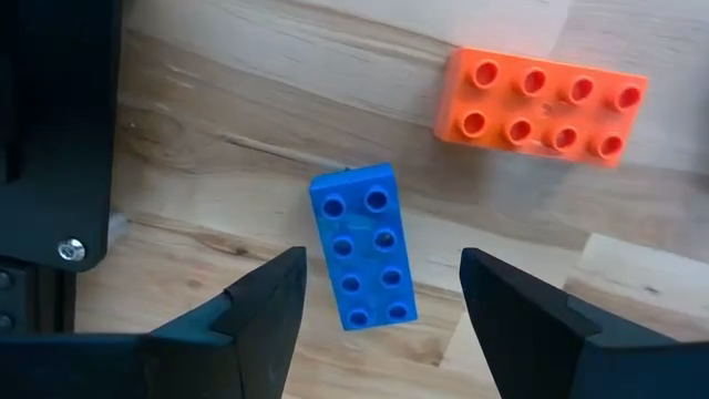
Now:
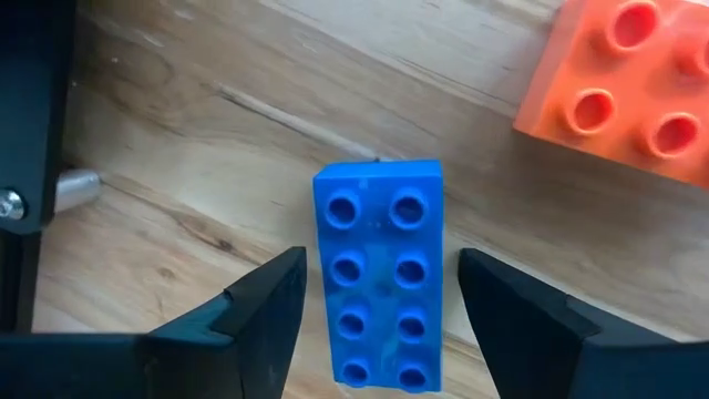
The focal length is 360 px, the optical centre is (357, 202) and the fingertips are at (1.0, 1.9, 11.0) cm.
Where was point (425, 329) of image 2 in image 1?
[401, 276]
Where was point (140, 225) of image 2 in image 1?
[166, 249]
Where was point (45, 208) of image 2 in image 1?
[103, 249]
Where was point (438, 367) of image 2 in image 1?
[413, 300]
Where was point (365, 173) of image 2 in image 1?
[344, 180]
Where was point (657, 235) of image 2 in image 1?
[533, 189]
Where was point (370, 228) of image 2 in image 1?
[353, 217]
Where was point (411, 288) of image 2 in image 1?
[387, 251]
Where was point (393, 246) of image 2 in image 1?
[370, 225]
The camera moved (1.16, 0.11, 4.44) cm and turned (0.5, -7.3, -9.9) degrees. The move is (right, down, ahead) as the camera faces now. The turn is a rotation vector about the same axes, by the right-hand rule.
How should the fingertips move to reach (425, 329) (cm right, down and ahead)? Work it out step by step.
Same point in image 1: (401, 276)
Lens distortion: small
With the camera's turn undone = (401, 276) rotated by (-0.5, 7.3, 9.9) degrees = (434, 292)
Shift in y = 292 - 329 = -37 px
Pixels from centre = 292 - 202 = 90 px
Depth = (focal length · move down - pixels from centre · move ahead) / shift = (360 · 0.11 - 90 · 4.44) / (-37) = (39.6 - 399.6) / (-37) = -360 / (-37) = 9.7 cm
Right of the camera = (x - centre x) · depth / focal length = (425 - 357) · 9.7 / 360 = 1.8 cm
Down from the camera = (y - centre y) · depth / focal length = (329 - 202) · 9.7 / 360 = 3.4 cm
Offset = (right, down, depth) - fingertips = (1.8, 3.4, 9.7) - (1.0, 1.9, 11.0) = (0.8, 1.5, -1.3) cm
Between the fingers? maybe
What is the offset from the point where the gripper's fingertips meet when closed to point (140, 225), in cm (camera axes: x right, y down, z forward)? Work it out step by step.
Same point in image 1: (166, 249)
Lens distortion: small
With the camera's turn undone = (166, 249) rotated by (-0.5, 7.3, 9.9) degrees = (216, 222)
Shift in x = 216 - 140 = 76 px
Pixels from centre = 216 - 357 = -141 px
Depth = (focal length · move right - pixels from centre · move ahead) / shift = (360 · 1.16 - (-141) · 4.44) / 76 = (417.6 - (-626.04)) / 76 = 1043.64 / 76 = 13.7 cm
Right of the camera = (x - centre x) · depth / focal length = (140 - 357) · 13.7 / 360 = -8.3 cm
Down from the camera = (y - centre y) · depth / focal length = (225 - 202) · 13.7 / 360 = 0.9 cm
Offset = (right, down, depth) - fingertips = (-8.3, 0.9, 13.7) - (1.0, 1.9, 11.0) = (-9.3, -1.0, 2.7) cm
Between the fingers? no
